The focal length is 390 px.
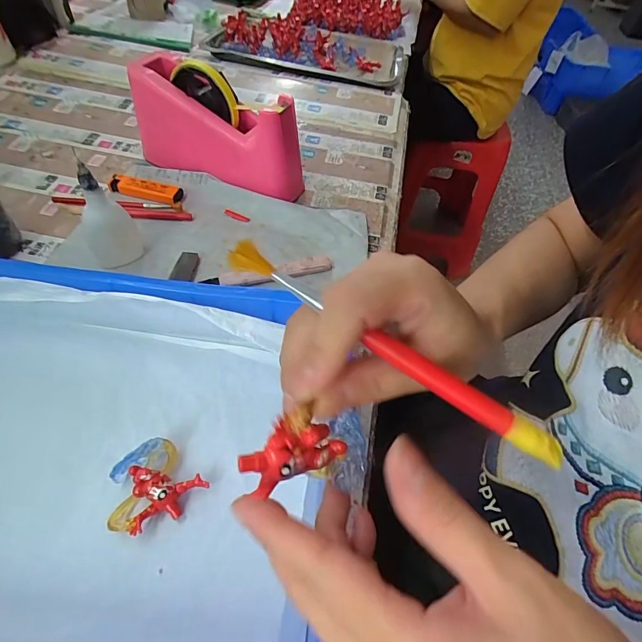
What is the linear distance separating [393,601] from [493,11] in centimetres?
111.3

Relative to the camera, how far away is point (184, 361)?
1.071 feet

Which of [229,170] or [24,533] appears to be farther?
[229,170]

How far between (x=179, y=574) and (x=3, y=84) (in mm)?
672

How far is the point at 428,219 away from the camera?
170.6 centimetres

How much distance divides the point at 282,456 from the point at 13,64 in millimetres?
730

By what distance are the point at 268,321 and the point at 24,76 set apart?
57.5 cm

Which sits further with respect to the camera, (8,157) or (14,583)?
(8,157)

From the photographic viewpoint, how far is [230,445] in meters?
0.29

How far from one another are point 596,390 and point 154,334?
0.31m

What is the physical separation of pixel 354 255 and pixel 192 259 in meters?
0.17

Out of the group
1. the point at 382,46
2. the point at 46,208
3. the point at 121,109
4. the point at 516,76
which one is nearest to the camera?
the point at 46,208

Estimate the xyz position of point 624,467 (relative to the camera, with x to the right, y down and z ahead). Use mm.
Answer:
(148, 71, 192)

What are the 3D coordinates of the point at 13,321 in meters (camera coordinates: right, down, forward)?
(-0.258, 0.001, 0.330)

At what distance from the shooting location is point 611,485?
20.2 centimetres

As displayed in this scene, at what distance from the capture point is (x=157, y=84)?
1.340ft

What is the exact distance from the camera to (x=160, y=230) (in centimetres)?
41.7

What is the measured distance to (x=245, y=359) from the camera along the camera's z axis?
32.9cm

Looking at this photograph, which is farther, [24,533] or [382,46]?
[382,46]

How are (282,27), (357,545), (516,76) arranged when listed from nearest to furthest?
1. (357,545)
2. (282,27)
3. (516,76)

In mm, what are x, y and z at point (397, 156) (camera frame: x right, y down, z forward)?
(106, -228, 545)

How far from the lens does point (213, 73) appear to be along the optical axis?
39.9cm

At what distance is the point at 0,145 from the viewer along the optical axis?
0.47 metres
